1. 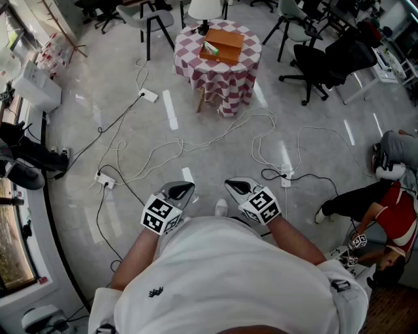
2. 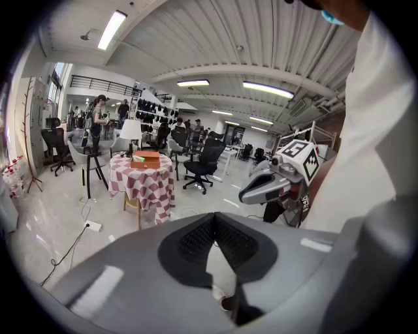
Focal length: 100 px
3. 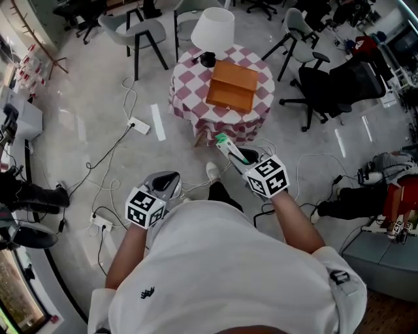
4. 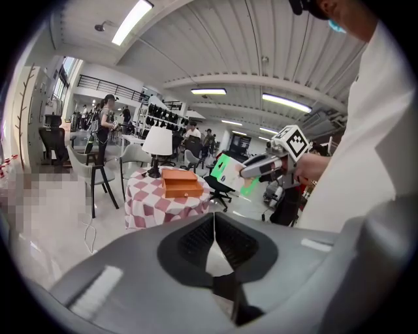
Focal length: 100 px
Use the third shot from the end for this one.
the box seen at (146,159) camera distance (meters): 0.82
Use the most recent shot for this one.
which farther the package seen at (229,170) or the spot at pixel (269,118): spot at pixel (269,118)
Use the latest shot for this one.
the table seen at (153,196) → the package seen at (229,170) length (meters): 0.46
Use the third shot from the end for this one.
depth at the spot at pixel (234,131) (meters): 4.79
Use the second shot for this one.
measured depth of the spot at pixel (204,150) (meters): 2.10
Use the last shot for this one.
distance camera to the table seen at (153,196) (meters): 0.49
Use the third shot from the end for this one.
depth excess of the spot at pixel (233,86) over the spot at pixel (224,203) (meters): 0.98
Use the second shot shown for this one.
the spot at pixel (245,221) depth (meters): 0.08
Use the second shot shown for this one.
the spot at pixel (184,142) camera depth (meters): 2.84
